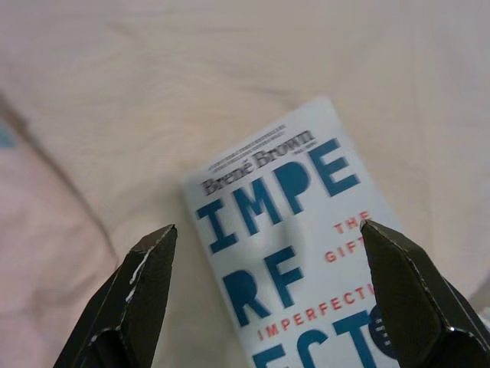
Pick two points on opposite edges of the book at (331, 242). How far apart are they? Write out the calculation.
Actual span ≈ 14.1 cm
Edges: (219, 286), (395, 217)
Span in the image = sqrt((395 - 219)^2 + (286 - 217)^2) = 189 px
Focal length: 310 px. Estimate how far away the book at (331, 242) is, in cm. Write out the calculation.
Distance from the camera = focal length * actual span / span in the image = 310 * 14.1 / 189 = 23.1 cm
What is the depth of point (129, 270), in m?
0.081
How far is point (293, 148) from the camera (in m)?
0.255
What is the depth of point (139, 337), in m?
0.076
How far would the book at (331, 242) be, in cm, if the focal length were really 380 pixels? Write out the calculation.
Distance from the camera = focal length * actual span / span in the image = 380 * 14.1 / 189 = 28.3 cm
